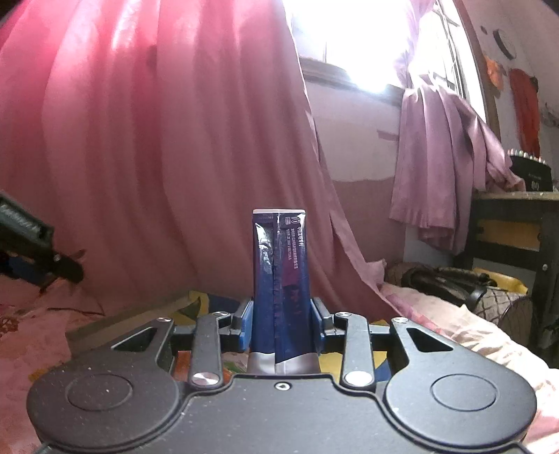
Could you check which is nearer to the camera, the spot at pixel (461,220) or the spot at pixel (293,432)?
spot at pixel (293,432)
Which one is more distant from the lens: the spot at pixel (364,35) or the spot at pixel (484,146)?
spot at pixel (364,35)
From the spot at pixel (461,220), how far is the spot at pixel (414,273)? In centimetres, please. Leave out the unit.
23.2
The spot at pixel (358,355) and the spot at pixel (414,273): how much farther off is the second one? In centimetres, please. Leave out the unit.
45.6
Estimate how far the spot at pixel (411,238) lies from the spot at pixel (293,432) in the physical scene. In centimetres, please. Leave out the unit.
70.7
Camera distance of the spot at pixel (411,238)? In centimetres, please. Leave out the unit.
65.3
